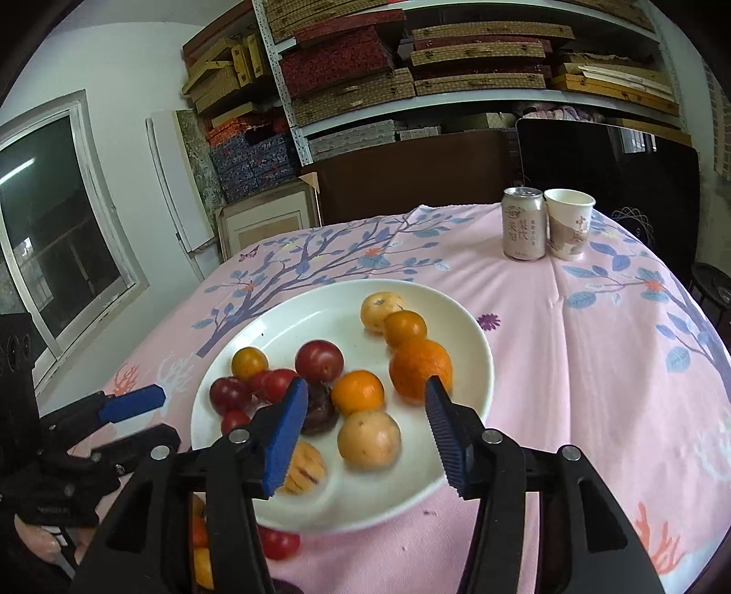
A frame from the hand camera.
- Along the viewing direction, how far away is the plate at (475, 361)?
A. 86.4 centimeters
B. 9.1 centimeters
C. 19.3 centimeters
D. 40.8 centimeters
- C
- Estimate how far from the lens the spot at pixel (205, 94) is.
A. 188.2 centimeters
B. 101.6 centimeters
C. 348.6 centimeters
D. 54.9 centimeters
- B
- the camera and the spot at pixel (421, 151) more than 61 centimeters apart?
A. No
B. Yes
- B
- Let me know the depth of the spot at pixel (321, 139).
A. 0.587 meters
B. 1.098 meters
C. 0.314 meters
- B
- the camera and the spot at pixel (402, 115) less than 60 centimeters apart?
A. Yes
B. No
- B
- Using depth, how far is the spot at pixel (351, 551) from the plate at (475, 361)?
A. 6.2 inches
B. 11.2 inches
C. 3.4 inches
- A
